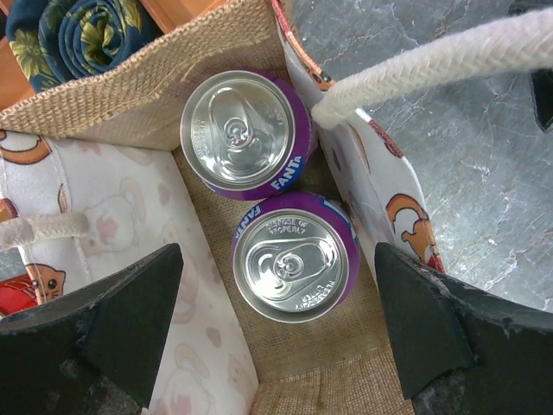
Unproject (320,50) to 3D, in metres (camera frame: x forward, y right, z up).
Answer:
(0.252, 0.029, 0.117)

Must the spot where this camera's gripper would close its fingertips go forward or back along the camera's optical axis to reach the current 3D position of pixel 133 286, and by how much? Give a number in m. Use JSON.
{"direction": "back", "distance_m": 0.048}

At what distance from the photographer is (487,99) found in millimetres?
238

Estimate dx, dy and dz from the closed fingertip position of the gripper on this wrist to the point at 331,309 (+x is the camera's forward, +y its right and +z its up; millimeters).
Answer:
(5, 25, -28)

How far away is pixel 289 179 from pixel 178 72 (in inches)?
2.64

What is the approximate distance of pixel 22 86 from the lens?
0.28m

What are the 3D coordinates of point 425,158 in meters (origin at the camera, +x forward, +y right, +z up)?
(0.249, 0.107, 0.036)

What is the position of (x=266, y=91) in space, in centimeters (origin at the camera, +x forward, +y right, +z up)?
(15.0, -0.7, 5.1)

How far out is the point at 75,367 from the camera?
0.07 meters

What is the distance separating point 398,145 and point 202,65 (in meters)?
0.16

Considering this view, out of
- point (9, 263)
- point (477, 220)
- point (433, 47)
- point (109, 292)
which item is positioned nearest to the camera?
point (433, 47)

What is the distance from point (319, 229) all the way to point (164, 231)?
126 mm

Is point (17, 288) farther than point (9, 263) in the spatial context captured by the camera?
No

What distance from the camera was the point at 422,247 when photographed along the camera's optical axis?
0.11 m

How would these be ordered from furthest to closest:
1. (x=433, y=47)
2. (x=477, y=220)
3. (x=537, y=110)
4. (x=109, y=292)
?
(x=477, y=220) > (x=537, y=110) > (x=109, y=292) > (x=433, y=47)

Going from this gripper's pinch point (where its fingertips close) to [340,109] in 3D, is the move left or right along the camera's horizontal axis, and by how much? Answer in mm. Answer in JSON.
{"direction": "right", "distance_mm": 20}

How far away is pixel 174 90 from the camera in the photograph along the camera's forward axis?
0.15 metres

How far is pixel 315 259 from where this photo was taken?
15.3 cm

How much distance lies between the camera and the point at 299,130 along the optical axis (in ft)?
0.51

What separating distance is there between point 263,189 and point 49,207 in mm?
95

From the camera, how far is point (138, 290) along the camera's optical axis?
0.10 metres

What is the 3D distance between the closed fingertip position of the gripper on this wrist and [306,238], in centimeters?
1.5

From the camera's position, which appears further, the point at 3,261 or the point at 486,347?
the point at 3,261

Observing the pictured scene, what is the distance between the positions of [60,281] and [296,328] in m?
0.18

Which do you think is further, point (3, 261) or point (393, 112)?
point (3, 261)

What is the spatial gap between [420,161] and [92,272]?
22.5 cm

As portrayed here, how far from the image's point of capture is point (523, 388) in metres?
0.06
